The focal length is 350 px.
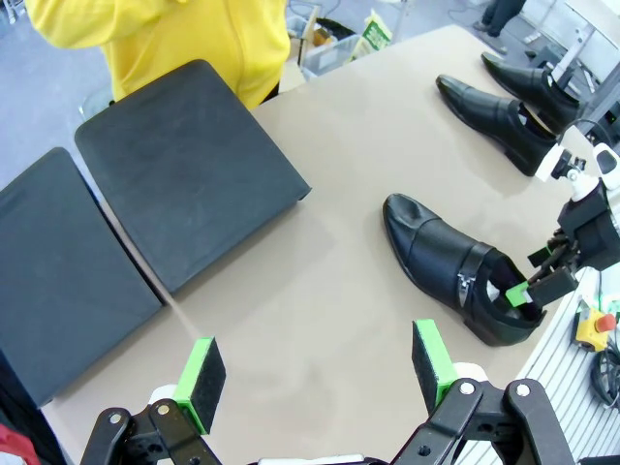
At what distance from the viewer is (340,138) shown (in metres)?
0.562

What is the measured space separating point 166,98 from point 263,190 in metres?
0.183

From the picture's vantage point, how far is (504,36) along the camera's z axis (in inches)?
93.44

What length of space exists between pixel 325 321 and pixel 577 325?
0.620 meters

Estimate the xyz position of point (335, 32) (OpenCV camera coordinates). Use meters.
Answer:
(0.149, -1.235, 1.861)

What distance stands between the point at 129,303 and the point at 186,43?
36.3 centimetres

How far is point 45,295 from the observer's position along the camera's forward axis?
32.2 centimetres

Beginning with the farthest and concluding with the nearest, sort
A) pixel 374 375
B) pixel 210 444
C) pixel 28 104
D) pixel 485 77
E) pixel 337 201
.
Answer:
pixel 28 104
pixel 485 77
pixel 337 201
pixel 374 375
pixel 210 444

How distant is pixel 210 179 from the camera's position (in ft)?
1.343

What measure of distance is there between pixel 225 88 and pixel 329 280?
29.5cm

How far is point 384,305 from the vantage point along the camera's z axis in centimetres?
45.7

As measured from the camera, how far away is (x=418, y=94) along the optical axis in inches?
24.98

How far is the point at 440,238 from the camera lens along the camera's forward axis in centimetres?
44.3

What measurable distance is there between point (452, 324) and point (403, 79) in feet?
1.575

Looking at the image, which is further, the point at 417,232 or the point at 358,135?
the point at 358,135

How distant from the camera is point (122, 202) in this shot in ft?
1.220

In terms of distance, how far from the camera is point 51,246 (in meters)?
0.334

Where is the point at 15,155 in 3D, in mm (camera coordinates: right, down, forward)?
(-1599, -448, 1377)

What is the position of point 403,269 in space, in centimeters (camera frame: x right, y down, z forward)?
(13.0, 4.4, 48.0)

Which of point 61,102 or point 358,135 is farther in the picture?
point 61,102

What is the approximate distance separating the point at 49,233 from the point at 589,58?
380.3cm

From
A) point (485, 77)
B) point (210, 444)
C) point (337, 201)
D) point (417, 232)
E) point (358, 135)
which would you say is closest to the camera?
point (210, 444)

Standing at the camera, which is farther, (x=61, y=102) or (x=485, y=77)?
(x=61, y=102)
